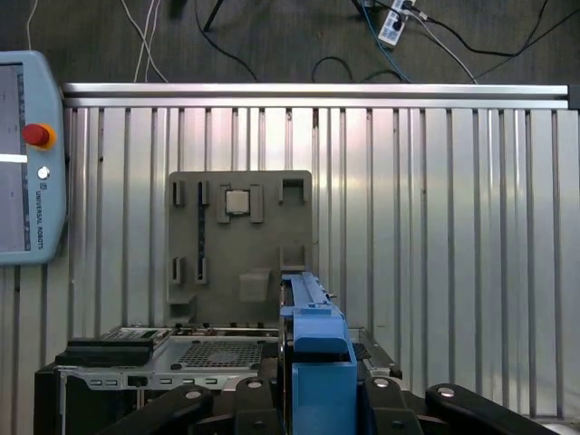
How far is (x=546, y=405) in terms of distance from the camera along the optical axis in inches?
20.56

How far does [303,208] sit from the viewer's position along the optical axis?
20.53 inches

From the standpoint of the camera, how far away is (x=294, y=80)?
1.39m

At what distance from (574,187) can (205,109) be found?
1.852ft

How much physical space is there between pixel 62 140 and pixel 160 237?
0.625 feet

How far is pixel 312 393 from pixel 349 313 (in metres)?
0.42

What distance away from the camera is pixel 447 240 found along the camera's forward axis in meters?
0.53

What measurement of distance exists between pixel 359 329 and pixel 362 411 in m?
0.42

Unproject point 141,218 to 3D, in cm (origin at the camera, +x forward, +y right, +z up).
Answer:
(52.8, -21.5, 0.4)

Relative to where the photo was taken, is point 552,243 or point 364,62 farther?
point 364,62

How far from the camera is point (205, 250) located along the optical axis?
0.52m

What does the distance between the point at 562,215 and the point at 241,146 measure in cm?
49.0

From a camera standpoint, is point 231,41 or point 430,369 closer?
point 430,369

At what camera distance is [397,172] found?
53.6 centimetres

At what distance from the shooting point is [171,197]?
1.638 ft

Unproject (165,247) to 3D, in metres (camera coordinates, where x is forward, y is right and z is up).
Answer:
(0.526, -0.179, -0.039)

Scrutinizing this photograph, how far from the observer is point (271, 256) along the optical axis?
0.52 meters

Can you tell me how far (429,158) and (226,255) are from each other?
0.33m

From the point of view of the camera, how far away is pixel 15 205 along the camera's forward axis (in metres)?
0.49

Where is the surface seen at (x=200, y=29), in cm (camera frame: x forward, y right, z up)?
(139.7, -34.1, 75.2)

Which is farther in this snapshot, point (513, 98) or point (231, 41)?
point (231, 41)
